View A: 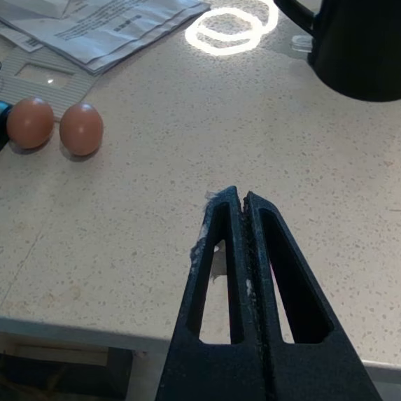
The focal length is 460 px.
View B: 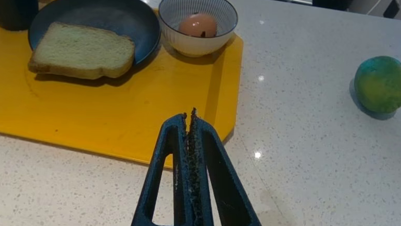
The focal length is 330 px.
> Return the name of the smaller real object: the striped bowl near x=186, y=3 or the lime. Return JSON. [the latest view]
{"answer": "lime"}
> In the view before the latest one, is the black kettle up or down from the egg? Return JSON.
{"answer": "up"}
